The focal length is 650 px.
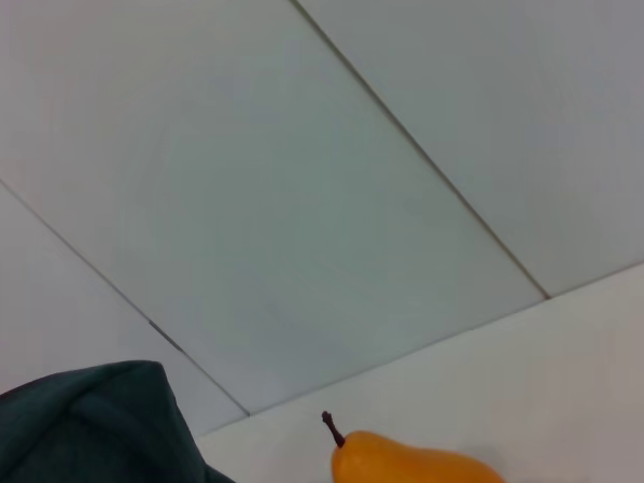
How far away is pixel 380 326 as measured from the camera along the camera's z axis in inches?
20.78

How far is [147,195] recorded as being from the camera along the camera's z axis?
551 mm

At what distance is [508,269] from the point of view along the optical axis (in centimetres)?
45.0

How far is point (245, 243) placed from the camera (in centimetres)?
53.7

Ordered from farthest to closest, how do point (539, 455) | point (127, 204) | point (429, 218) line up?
point (127, 204)
point (429, 218)
point (539, 455)

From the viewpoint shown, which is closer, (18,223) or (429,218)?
(429,218)

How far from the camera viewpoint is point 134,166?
537 millimetres

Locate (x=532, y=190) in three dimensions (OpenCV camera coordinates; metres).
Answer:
(0.132, -0.032, 0.410)

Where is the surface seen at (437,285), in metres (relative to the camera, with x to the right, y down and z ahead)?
(0.086, 0.033, 0.481)

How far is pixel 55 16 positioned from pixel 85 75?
0.045m

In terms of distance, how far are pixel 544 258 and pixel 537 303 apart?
39mm

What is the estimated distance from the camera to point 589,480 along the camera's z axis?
329 mm

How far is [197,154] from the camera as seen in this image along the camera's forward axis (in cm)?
50.2

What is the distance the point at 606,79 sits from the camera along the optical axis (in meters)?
0.359

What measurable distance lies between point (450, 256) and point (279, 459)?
0.801 ft

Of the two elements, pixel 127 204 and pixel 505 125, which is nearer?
pixel 505 125

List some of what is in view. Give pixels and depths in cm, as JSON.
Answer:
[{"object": "pear", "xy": [417, 477], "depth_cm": 29.3}]

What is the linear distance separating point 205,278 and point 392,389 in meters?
0.195
